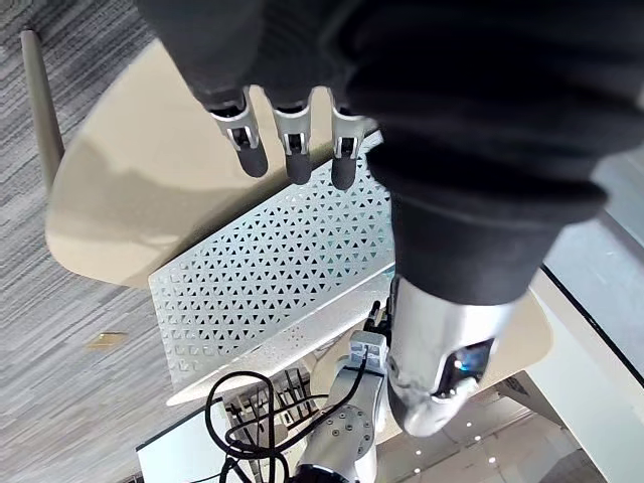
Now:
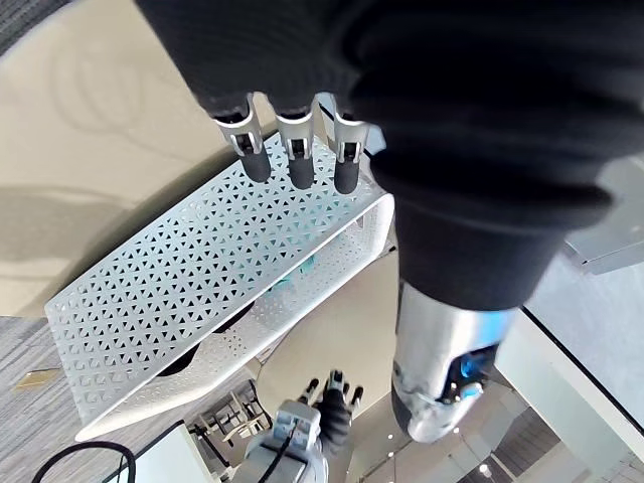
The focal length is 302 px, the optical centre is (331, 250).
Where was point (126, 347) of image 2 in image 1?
[219, 324]
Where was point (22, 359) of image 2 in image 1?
[98, 321]
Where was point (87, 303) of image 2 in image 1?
[187, 279]
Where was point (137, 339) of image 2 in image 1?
[229, 318]
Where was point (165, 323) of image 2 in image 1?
[256, 306]
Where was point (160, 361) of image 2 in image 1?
[249, 342]
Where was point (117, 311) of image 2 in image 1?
[213, 289]
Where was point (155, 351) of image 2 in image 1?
[245, 332]
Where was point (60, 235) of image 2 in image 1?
[176, 215]
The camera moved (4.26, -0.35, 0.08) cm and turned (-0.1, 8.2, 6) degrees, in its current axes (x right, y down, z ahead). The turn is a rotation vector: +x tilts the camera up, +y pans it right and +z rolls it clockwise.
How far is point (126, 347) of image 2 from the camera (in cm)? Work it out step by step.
Same point in image 1: (219, 324)
Lens distortion: small
Without the rotation = (219, 324) rotated by (0.1, -8.2, -6) degrees = (176, 343)
Disparity in x = 176 − 126 = 50 px
Pixels from centre = 176 − 331 = -155 px
Depth = (focal length × move right − pixels from centre × move ahead) / disparity = (302 × 4.26 − (-155) × 0.08) / 50 = (1286.52 − (-12.4)) / 50 = 1298.92 / 50 = 26.0 cm
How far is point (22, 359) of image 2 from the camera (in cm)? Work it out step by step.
Same point in image 1: (98, 321)
Lens distortion: small
Without the rotation = (98, 321) rotated by (0.1, -8.2, -6) degrees = (31, 360)
Disparity in x = 31 − 22 = 9 px, too small to triangulate
Estimated depth ≈ 93.9 cm
